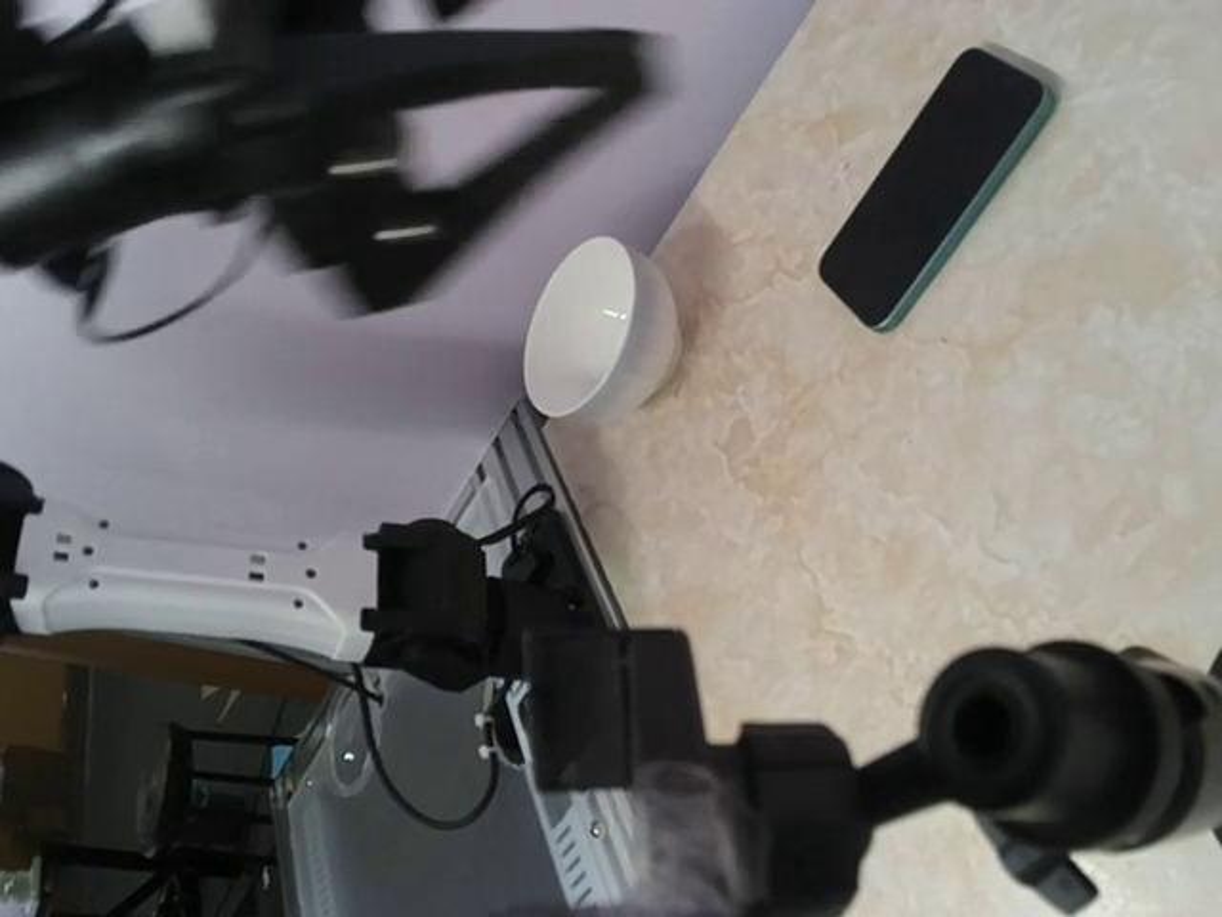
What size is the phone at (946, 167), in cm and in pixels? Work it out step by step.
Physical size ≈ 14.5 cm
Edge pixels: (850, 306), (1017, 66)
Apparent size = √((1017 - 850)² + (306 - 66)²) = 292 px
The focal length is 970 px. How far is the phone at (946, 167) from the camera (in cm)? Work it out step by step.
Distance from the camera = focal length × physical size / apparent size = 970 × 14.5 / 292 = 48.2 cm
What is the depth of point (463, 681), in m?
0.564
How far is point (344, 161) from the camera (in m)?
0.199
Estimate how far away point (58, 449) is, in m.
0.669
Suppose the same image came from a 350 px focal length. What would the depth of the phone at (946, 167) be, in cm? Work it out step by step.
Distance from the camera = focal length × physical size / apparent size = 350 × 14.5 / 292 = 17.4 cm
